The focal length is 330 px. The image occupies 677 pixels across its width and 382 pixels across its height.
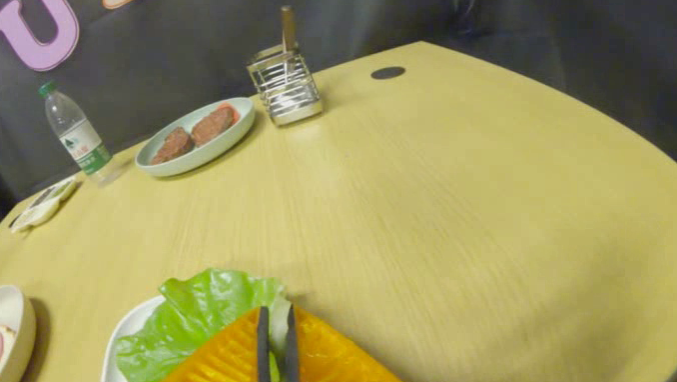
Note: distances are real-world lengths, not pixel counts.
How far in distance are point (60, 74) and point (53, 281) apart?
0.719m

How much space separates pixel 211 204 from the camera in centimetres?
33.9

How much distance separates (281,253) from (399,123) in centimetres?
21.9

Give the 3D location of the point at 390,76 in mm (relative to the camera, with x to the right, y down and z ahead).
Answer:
(90, -210, 499)

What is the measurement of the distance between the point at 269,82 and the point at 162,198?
0.233 metres

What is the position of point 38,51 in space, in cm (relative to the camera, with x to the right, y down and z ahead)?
(-81.1, -45.7, 53.6)

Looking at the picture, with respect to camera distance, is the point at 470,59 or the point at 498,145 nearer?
the point at 498,145

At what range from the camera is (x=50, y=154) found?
0.714 meters

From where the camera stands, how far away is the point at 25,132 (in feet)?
2.115

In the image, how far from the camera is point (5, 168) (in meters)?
0.646

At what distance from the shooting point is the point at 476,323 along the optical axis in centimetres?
15.5

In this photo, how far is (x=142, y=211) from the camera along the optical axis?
1.219 ft

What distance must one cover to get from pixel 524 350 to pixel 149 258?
1.075 feet

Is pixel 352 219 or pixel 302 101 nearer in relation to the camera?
pixel 352 219

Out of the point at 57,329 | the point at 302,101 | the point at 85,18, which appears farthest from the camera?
the point at 85,18

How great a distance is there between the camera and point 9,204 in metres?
0.684

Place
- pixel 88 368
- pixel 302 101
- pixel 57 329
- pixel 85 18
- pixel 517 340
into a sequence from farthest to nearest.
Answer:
pixel 85 18, pixel 302 101, pixel 57 329, pixel 88 368, pixel 517 340

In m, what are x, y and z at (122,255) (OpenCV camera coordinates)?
(-0.236, 0.085, 0.300)

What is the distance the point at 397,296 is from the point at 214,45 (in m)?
0.745

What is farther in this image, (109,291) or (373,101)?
(373,101)

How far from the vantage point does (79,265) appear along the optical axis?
0.302 m

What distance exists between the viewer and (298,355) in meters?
0.103

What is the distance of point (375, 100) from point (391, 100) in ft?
0.082
